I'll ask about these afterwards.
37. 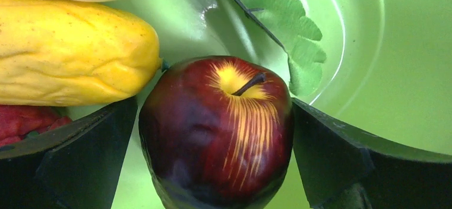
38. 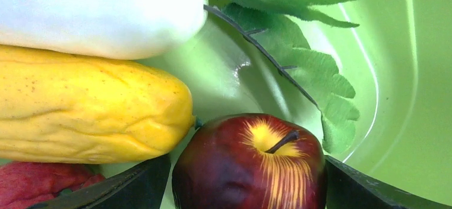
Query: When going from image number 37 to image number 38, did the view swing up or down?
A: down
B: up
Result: B
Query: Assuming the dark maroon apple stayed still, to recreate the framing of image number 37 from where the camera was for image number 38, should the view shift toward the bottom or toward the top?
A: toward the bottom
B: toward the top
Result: A
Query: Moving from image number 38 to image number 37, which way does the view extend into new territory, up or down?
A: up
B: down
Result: B
